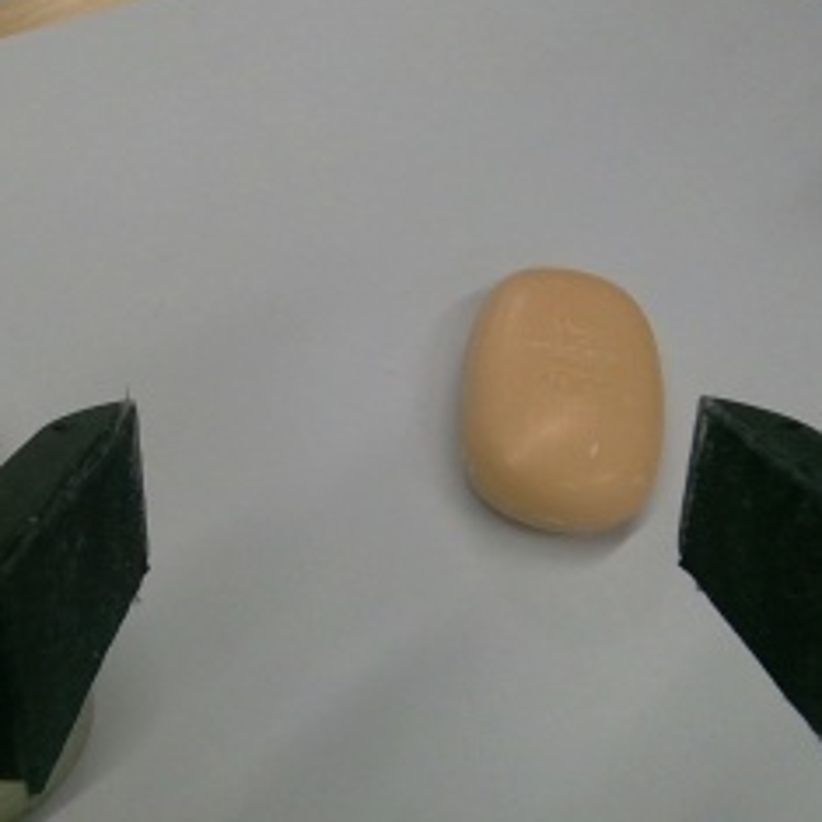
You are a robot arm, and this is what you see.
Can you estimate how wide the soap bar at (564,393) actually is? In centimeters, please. 5.6
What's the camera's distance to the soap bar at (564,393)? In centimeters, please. 21.0
